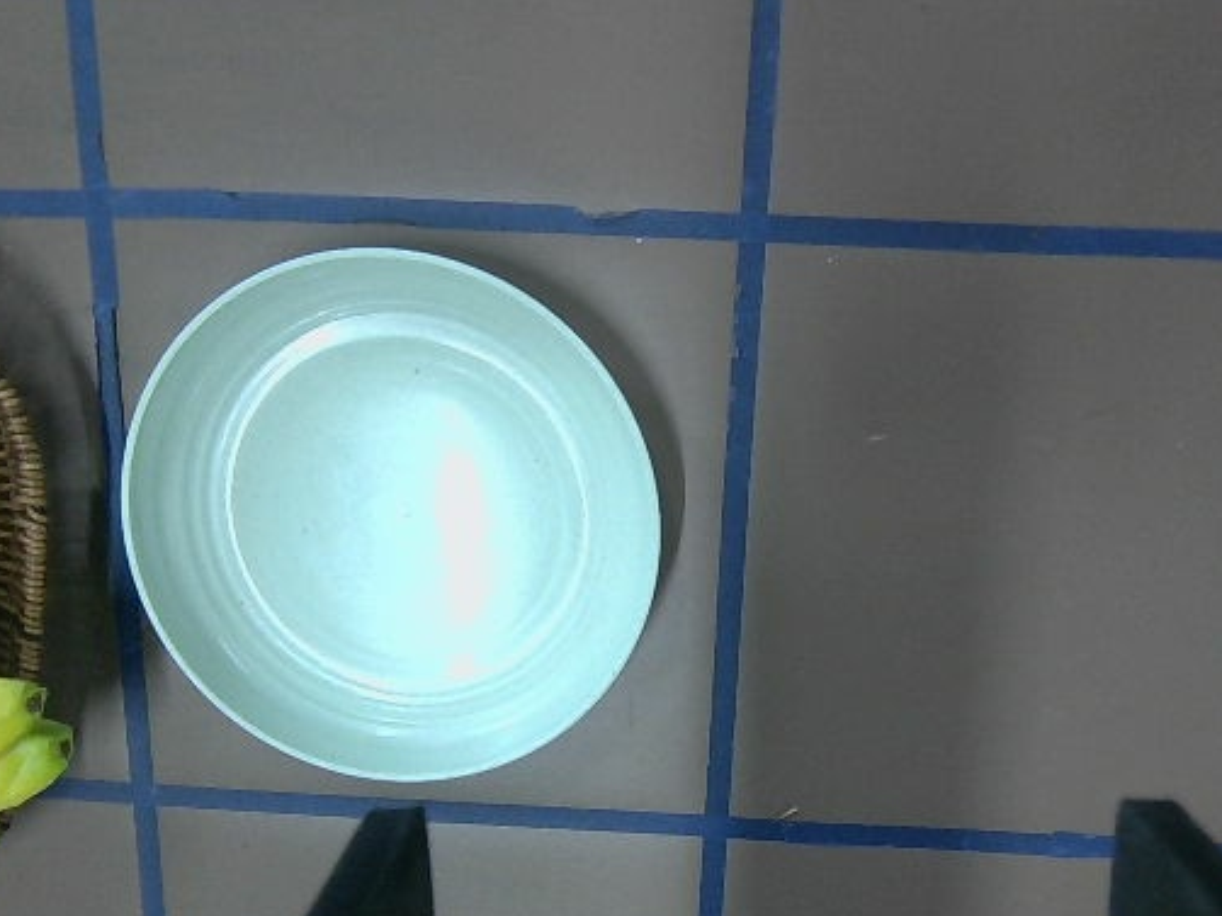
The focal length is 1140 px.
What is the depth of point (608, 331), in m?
0.414
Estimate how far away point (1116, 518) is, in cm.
42.5
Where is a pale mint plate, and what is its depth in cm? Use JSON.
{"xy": [394, 530], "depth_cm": 42.9}
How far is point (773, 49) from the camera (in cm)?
38.9
